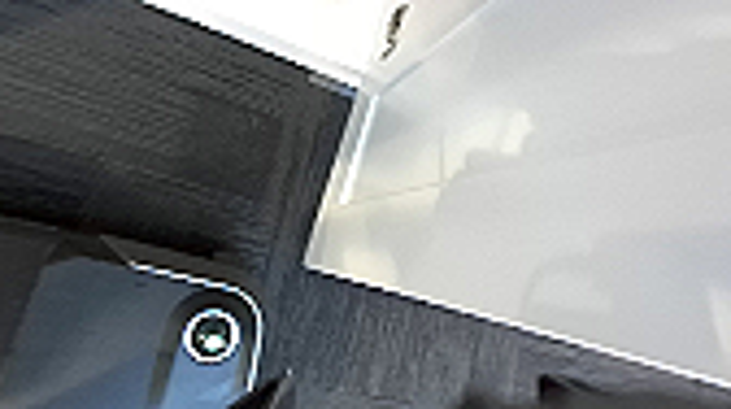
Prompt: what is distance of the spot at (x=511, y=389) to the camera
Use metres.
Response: The spot at (x=511, y=389) sits about 0.907 metres away.

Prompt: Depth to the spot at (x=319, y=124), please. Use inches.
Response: Close to 30.2 inches.

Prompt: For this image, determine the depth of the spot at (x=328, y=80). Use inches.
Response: It's about 30.6 inches away.

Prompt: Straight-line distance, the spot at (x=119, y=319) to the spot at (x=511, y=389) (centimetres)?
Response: 86.4 centimetres or so.

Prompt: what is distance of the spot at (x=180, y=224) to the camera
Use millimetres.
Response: Looks like 673 millimetres.

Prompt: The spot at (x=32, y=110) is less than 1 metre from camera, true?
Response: yes

